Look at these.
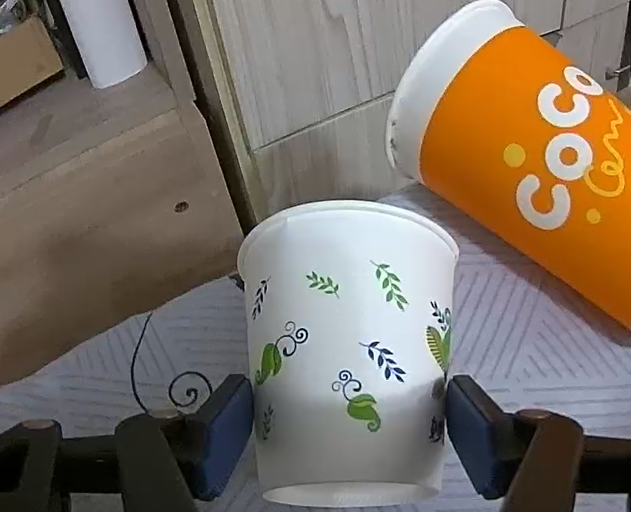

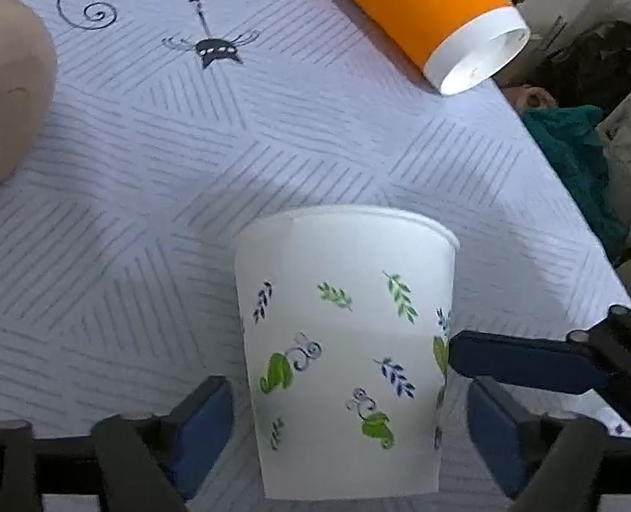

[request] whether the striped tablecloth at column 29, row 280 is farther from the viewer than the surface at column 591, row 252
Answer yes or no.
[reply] no
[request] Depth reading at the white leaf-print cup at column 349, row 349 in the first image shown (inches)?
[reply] ~5.6 in
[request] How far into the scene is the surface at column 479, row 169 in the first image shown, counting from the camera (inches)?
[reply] ~7.8 in
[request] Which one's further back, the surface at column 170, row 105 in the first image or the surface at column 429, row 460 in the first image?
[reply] the surface at column 170, row 105 in the first image
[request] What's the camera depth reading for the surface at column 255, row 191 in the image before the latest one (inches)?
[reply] ~20.7 in
